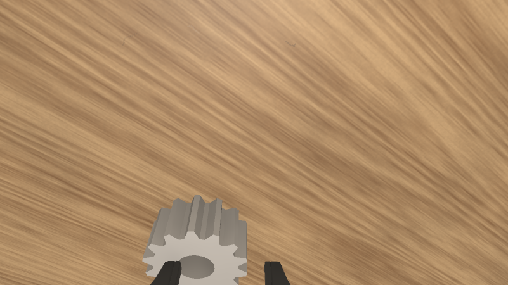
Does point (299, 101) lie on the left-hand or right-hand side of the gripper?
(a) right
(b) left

a

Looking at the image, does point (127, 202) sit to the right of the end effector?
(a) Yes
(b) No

b

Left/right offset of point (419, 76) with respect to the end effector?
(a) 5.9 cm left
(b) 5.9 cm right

b

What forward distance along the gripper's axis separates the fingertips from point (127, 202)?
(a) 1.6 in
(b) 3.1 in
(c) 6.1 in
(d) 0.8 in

d

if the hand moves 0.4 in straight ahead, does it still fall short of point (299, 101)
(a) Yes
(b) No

a

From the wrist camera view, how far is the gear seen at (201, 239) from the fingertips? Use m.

0.012 m

